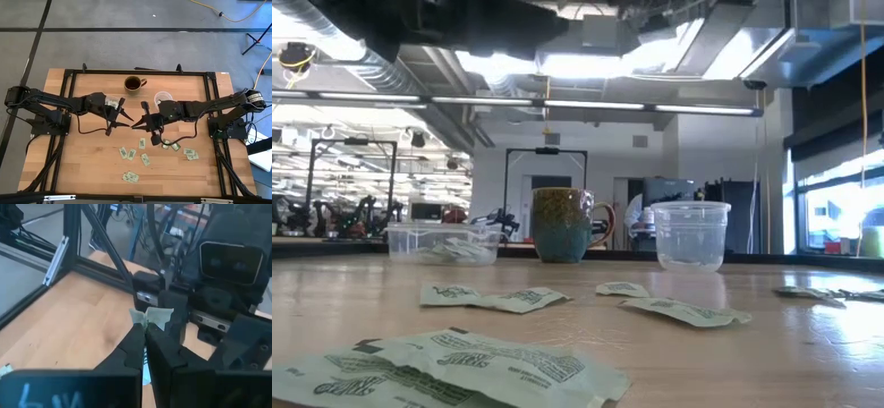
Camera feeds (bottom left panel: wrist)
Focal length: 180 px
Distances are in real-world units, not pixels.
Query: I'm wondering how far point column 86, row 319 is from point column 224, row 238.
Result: About 37.7cm
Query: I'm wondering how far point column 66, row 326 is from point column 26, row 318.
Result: About 9.2cm
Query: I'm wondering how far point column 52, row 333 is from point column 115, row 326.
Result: About 15.3cm
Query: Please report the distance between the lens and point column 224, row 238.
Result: About 14.7cm
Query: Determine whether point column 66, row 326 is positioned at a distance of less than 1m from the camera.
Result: Yes
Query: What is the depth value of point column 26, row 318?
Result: About 40.9cm
